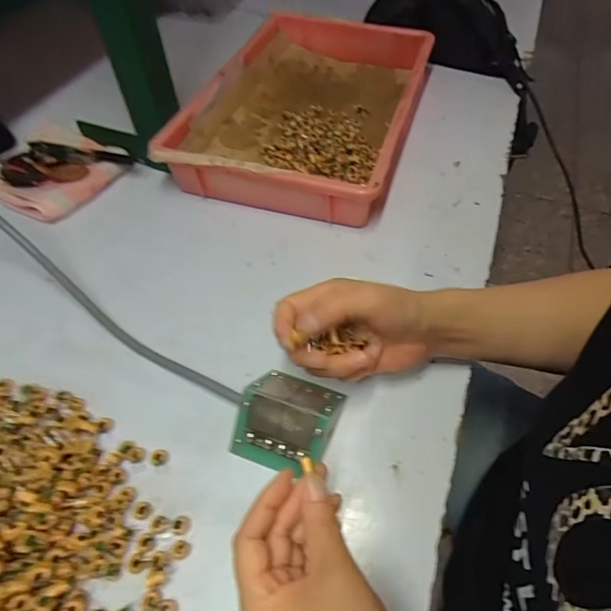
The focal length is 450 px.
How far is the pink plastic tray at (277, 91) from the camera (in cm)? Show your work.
Edges: (149, 143), (388, 192)
Actual size ≈ 31.1 cm
Size in the image = √((388 - 149)² + (192 - 143)²) = 244 px
Depth = focal length · actual size / size in the image = 450 · 31.1 / 244 = 57.4 cm
